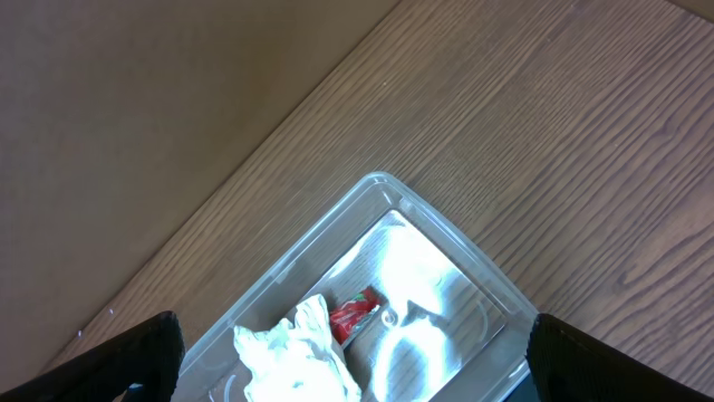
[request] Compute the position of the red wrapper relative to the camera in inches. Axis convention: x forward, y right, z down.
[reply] 14.0, 0.0, 4.4
